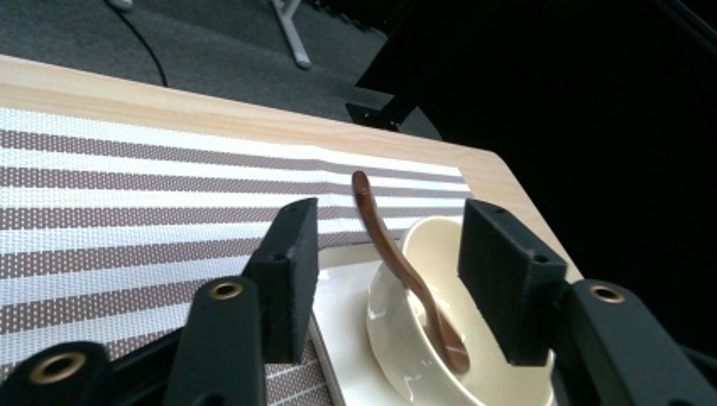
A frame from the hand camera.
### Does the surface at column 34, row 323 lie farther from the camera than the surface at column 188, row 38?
no

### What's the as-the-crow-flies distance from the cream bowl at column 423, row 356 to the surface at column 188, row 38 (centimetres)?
157.6 cm

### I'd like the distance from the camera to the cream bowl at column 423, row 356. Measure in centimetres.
17.2 cm

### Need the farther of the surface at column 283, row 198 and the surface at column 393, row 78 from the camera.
the surface at column 393, row 78

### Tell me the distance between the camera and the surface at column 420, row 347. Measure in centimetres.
17.3 cm

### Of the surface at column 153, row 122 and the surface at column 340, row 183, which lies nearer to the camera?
the surface at column 153, row 122

